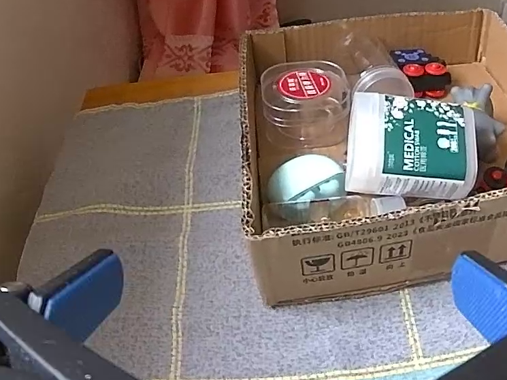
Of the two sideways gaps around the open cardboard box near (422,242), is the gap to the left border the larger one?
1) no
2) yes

2)

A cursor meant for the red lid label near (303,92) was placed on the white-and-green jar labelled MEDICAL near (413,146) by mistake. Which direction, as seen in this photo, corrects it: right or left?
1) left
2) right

1)

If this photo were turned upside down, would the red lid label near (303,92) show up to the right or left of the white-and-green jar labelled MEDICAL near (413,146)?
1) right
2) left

1)

